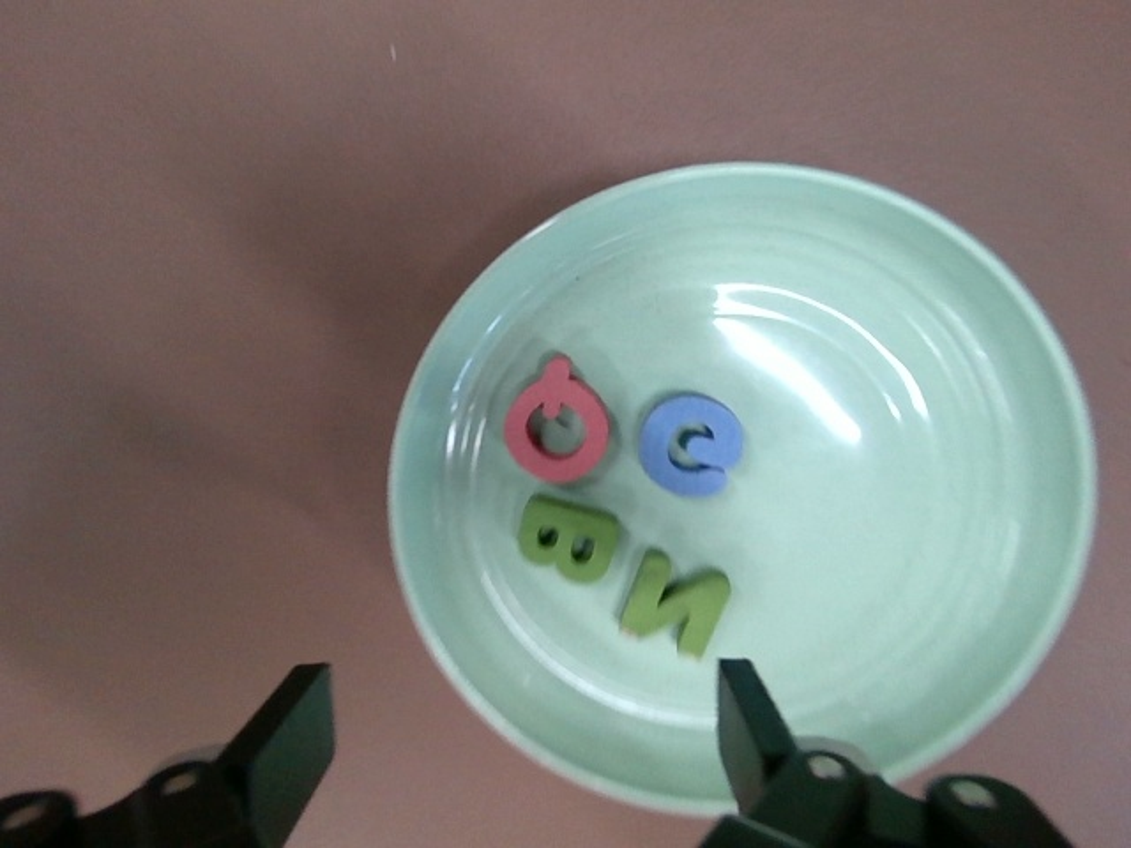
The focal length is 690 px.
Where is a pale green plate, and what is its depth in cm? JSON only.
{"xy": [896, 530], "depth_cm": 20.6}
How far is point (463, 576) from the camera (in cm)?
21.5
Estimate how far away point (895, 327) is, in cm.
19.3
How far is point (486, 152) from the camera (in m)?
0.20
